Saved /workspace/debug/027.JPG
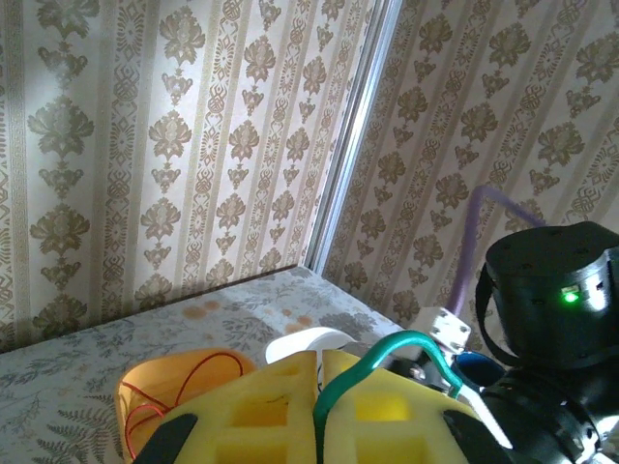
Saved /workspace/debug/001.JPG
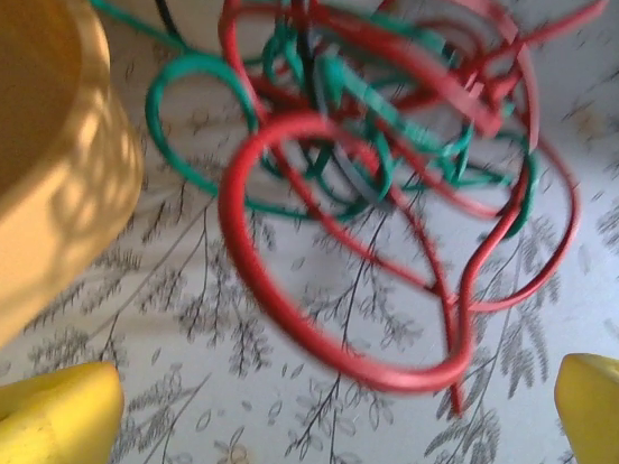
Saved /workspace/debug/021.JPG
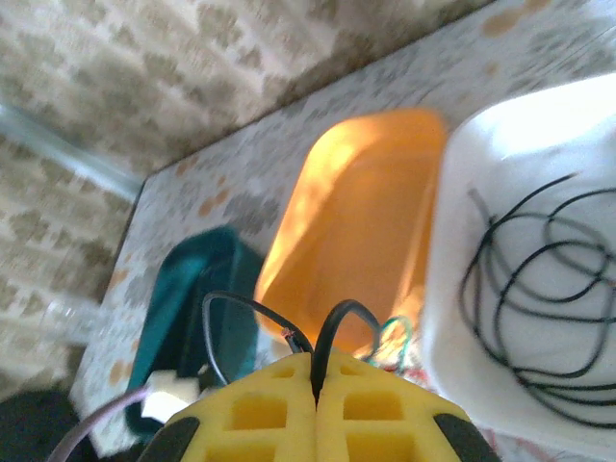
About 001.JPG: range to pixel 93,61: 11 cm
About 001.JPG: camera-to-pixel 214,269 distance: 16 cm
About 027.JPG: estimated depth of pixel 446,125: 73 cm
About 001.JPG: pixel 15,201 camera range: 10 cm
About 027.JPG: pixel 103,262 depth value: 55 cm
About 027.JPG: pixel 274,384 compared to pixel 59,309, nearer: pixel 274,384
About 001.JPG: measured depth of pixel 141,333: 16 cm
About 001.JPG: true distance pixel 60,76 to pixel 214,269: 11 cm
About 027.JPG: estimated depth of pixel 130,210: 55 cm
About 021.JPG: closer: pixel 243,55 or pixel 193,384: pixel 193,384
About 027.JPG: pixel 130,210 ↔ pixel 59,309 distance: 17 cm
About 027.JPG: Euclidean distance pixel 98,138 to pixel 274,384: 51 cm
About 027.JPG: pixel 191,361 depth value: 48 cm
